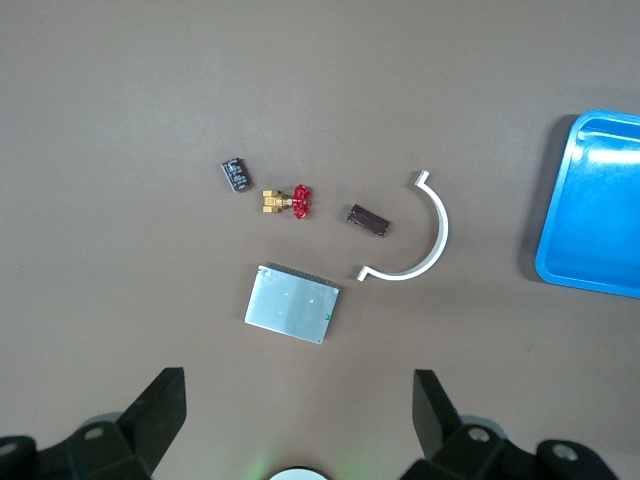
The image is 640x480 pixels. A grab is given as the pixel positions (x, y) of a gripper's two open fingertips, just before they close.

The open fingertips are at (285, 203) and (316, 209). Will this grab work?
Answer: Yes

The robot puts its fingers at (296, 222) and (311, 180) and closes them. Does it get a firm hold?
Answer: Yes

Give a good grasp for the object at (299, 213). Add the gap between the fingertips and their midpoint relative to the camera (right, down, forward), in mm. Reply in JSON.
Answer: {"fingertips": [[287, 200], [315, 201]], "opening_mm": 43, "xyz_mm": [-34, -67, 607]}

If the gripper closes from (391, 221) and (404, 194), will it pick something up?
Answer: No

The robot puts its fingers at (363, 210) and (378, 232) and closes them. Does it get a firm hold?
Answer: No

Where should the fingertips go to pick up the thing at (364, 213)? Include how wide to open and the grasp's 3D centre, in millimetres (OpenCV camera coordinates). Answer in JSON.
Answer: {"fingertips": [[361, 232], [374, 206]], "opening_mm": 46, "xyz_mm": [71, -39, 618]}

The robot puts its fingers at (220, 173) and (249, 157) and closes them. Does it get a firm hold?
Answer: Yes

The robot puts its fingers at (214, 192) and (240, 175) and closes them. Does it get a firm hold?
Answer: No

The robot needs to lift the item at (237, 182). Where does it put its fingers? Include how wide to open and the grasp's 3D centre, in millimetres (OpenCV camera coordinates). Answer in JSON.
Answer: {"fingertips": [[225, 181], [252, 167]], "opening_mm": 49, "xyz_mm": [-133, -110, 611]}

